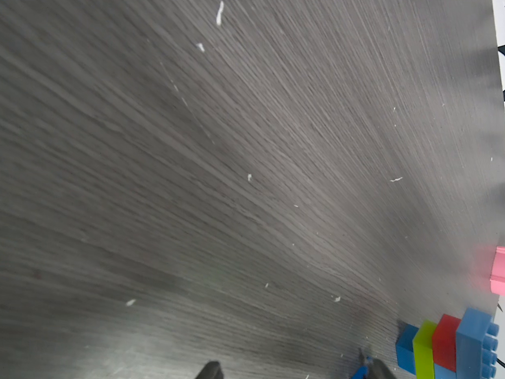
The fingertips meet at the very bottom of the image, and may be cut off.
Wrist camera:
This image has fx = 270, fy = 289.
Can you see if the blue brick @ (x=475, y=334) is left of the fingertips?
Answer:
no
Along the direction of approach, how far does the blue brick @ (x=475, y=334) lie ahead of the tips (inches)? A rough figure will do. Reply in plain English.
Answer:
Along the tool axis, the blue brick @ (x=475, y=334) sits beyond the tool tip by 4 inches.
